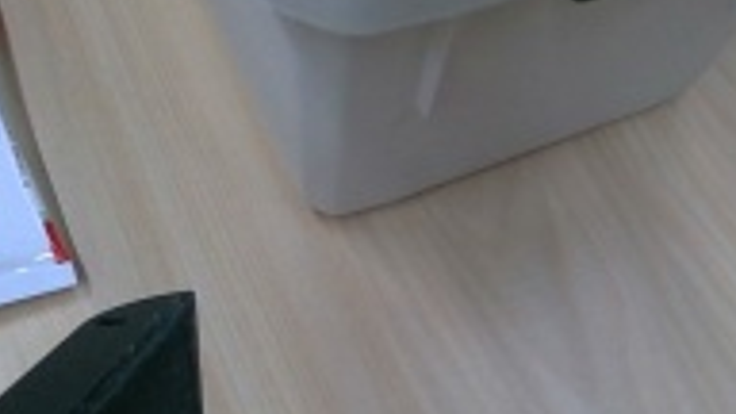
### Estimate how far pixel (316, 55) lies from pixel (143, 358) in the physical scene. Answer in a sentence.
distance from pixel (143, 358) to pixel (316, 55) is roughly 12.0 cm

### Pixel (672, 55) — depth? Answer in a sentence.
From the lens, pixel (672, 55) is about 26.5 cm away.

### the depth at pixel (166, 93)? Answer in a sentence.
The camera depth at pixel (166, 93) is 29.4 cm.

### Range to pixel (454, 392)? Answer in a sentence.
In this image, the depth of pixel (454, 392) is roughly 25.6 cm.

